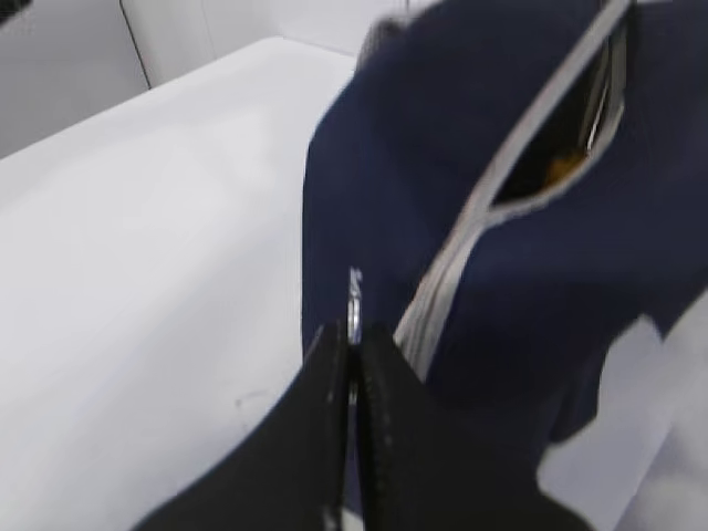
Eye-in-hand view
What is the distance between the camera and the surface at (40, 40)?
93.7 centimeters
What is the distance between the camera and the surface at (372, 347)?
10.2 centimeters
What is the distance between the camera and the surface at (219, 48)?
91.2 centimeters
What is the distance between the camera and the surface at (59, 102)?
100.3 centimeters
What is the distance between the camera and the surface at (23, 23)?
90.6 centimeters
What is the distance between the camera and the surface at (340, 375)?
9.3 centimeters
